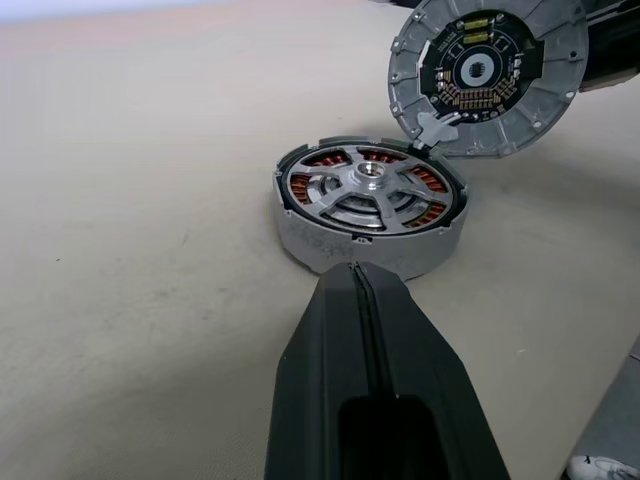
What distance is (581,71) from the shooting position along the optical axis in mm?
158

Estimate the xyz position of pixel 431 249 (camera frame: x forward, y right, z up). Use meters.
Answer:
(0.164, 0.046, -0.003)

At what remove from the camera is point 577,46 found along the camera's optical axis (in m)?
0.158

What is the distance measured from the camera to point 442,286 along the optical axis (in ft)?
0.557

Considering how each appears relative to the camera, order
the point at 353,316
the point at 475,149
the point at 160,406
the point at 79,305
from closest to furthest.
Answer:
the point at 353,316
the point at 160,406
the point at 79,305
the point at 475,149

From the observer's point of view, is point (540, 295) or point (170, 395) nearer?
point (170, 395)

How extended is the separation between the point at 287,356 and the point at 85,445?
0.290ft

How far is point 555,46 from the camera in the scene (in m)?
0.162

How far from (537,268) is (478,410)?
14.0 cm

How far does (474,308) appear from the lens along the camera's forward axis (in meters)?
0.160

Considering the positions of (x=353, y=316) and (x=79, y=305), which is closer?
(x=353, y=316)

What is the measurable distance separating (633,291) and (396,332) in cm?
15.9

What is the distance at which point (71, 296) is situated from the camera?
0.158 m

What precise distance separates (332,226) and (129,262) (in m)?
0.092

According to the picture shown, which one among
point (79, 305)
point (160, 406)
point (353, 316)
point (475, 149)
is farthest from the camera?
point (475, 149)

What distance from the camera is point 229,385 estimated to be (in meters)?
0.131

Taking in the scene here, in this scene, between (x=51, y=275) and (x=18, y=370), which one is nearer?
(x=18, y=370)

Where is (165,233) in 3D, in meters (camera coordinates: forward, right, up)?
(0.190, -0.075, 0.004)

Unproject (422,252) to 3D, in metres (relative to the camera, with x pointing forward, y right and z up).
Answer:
(0.162, 0.042, -0.004)

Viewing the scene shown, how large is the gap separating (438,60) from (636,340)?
147 mm

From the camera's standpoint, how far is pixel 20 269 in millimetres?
168

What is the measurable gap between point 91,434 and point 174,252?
8.3 cm

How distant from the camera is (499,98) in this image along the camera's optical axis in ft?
0.591
